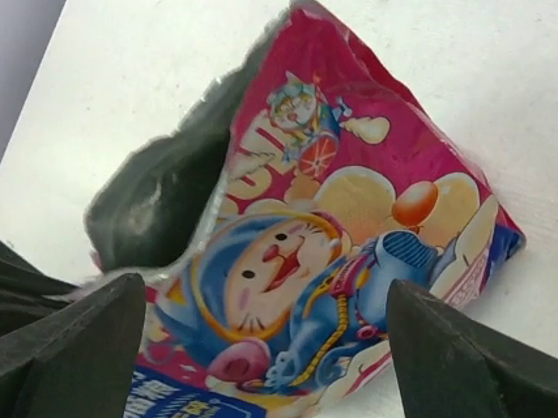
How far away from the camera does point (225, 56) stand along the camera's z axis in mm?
595

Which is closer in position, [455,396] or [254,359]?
[455,396]

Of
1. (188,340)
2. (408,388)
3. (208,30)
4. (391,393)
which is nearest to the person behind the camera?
(408,388)

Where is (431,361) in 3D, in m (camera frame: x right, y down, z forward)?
(0.032, 0.032, 0.107)

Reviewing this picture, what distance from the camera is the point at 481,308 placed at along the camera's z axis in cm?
41.2

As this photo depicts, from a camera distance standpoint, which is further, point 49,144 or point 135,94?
point 49,144

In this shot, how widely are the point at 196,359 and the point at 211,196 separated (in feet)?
0.324

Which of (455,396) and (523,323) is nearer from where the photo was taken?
(455,396)

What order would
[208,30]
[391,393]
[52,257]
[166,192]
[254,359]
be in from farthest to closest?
[52,257] → [208,30] → [391,393] → [254,359] → [166,192]

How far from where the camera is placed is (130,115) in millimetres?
653

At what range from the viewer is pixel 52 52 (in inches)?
29.85

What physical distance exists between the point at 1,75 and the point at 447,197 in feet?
2.432

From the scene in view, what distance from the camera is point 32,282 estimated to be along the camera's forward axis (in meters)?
0.200

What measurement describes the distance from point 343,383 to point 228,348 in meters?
0.114

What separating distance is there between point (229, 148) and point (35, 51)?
75.1 centimetres

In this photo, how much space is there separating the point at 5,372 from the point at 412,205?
0.222m

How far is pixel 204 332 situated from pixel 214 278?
0.034 metres

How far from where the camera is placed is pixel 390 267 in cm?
28.6

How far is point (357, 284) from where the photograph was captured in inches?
11.00

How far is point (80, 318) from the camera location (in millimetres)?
105

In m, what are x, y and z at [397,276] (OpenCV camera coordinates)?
(0.068, 0.038, 0.292)

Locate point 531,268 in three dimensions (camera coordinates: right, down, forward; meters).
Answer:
(0.197, 0.047, 0.400)

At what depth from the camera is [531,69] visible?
42.9cm
